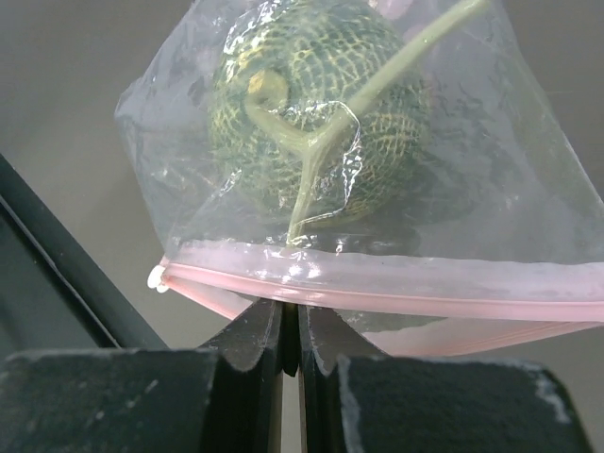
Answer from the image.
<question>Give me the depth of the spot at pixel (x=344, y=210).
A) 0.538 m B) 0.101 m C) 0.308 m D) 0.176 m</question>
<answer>D)</answer>
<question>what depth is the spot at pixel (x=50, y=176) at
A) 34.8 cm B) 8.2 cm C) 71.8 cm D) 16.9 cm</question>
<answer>A)</answer>
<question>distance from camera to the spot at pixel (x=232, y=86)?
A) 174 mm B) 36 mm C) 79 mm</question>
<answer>A)</answer>
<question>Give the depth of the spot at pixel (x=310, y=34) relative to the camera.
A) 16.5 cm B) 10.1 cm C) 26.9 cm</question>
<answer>A)</answer>
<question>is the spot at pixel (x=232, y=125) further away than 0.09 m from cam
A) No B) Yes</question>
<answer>B)</answer>
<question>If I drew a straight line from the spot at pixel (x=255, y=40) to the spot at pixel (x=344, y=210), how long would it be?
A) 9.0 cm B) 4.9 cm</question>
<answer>A)</answer>
